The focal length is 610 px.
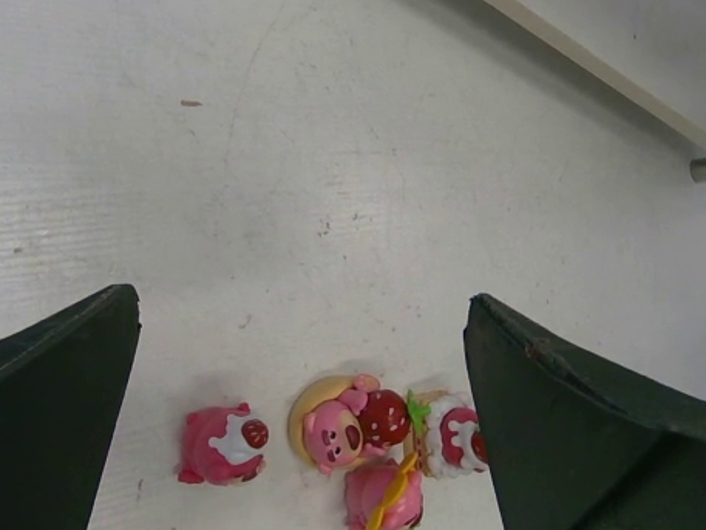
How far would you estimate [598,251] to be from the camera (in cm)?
53.8

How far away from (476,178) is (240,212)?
197 millimetres

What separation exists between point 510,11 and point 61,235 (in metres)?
0.326

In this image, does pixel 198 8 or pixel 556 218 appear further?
pixel 556 218

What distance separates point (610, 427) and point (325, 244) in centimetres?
31.3

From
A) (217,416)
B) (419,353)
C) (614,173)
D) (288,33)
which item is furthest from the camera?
(614,173)

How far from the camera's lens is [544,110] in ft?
1.687

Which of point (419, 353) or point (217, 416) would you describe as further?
point (419, 353)

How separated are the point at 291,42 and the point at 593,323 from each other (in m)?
0.341

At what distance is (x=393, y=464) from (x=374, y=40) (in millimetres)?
281

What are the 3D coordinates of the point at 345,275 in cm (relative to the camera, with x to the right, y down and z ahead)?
(-0.5, 0.7, 39.2)

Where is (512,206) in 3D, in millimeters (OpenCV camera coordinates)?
(124, -47, 483)

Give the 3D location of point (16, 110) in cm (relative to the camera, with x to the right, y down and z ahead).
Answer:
(-16.8, -7.7, 29.0)

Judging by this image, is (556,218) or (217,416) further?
(556,218)

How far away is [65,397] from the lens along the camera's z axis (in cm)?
10.7

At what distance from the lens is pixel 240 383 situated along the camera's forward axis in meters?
0.347

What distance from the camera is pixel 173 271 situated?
12.98 inches

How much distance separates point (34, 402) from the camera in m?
0.096

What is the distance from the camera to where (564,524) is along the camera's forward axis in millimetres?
93

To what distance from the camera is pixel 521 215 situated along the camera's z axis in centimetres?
48.7

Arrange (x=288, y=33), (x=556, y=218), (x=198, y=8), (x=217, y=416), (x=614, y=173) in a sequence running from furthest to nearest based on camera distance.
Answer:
(x=614, y=173)
(x=556, y=218)
(x=288, y=33)
(x=198, y=8)
(x=217, y=416)

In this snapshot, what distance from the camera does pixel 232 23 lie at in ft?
1.180

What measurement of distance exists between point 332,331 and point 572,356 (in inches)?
11.26
